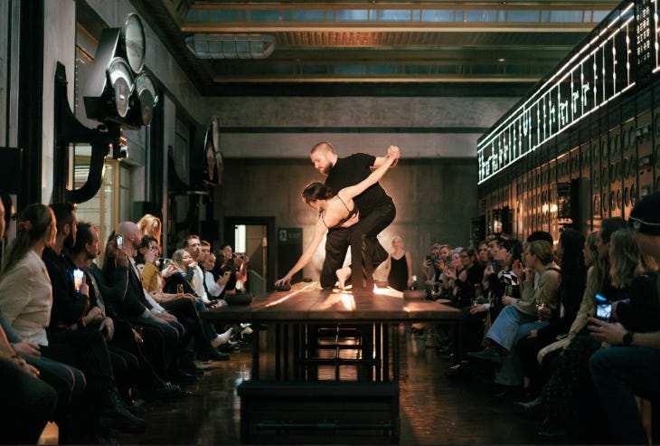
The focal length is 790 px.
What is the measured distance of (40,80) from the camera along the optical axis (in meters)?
6.43

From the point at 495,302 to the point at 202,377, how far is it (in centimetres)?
248

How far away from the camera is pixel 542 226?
10.8 m

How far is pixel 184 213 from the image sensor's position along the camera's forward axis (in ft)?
47.2

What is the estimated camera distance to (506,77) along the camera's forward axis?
15391mm

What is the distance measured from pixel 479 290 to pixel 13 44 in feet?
14.7

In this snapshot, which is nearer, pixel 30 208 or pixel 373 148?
pixel 30 208

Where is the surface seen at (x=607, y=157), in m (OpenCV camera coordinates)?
(2.86, -0.67, 8.12)

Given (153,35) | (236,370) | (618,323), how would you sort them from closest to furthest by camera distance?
(618,323) < (236,370) < (153,35)

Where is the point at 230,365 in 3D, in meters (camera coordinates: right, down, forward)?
(-0.94, 1.34, 7.41)

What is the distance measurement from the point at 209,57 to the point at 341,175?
8.04m

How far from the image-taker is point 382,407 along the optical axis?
3.17 metres

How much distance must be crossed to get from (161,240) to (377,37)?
4.82 metres

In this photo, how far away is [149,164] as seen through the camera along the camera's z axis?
11.2m

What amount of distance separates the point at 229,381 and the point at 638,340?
4022mm

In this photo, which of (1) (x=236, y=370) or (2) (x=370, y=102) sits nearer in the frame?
(1) (x=236, y=370)

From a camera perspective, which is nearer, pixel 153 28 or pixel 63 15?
pixel 63 15

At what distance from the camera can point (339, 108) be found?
1675 cm

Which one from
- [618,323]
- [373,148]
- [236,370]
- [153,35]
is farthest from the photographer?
[373,148]

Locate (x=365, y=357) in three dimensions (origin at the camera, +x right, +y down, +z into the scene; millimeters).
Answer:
(290, 1094, 6395)

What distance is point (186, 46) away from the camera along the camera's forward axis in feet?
41.1

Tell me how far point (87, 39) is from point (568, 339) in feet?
21.1

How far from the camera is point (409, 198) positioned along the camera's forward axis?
56.5ft
